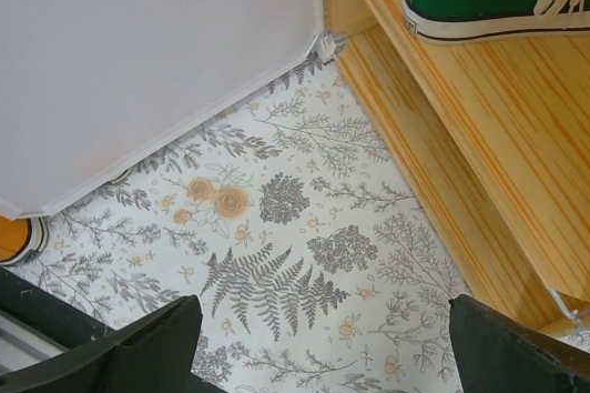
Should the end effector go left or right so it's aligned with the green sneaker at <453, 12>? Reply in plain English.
For alignment with the green sneaker at <453, 12>, the direction of travel is right.
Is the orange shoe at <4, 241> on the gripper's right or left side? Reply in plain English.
To grasp the orange shoe at <4, 241>, the jaws have to slide left.
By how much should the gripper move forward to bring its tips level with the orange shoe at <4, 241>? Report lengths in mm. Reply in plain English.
The approach depth from the fingertips to the orange shoe at <4, 241> is about 207 millimetres.
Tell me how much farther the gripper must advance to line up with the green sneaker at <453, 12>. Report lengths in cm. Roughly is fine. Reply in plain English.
Moving straight along its axis, the tool tip reaches the level of the green sneaker at <453, 12> after 27 centimetres.
